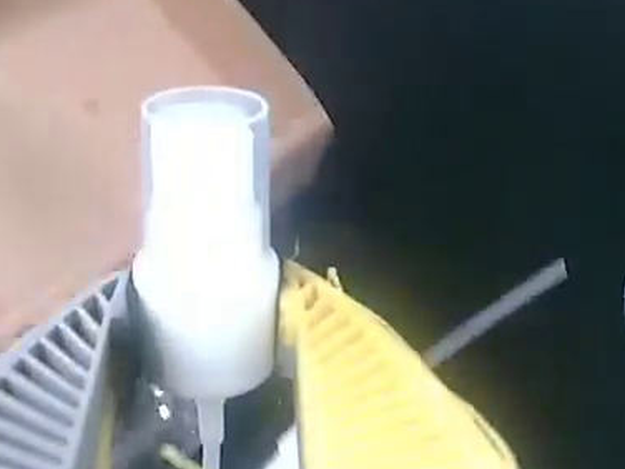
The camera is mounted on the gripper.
Query: how far is pixel [532, 419] from the cardboard box at [10, 108] in real life
Roughly is fine.
Result: Roughly 233 mm
Query: Next: pixel [436, 439] or the cardboard box at [10, 108], which is closer to the camera?
Result: Pixel [436, 439]
Query: Distance of pixel [532, 419] from the lens? Roughly is fine.
Result: Roughly 277 mm
Query: Kindly provide the distance between pixel [612, 416] and pixel [436, 439]. Roughly is fine.
Result: Roughly 212 mm
Query: Answer this for the image: pixel [428, 67] closer to the camera than pixel [403, 411]? Reply YES or NO.
Result: NO
Query: which is nearer, pixel [364, 10] or pixel [612, 416]
Result: Pixel [612, 416]
Query: Pixel [595, 163] closer than 100 mm to the lens? Reply YES or NO.
Result: NO
Query: What's the straight distance from pixel [595, 163] over to pixel [403, 411]? Roughly is fine.
Result: Roughly 250 mm
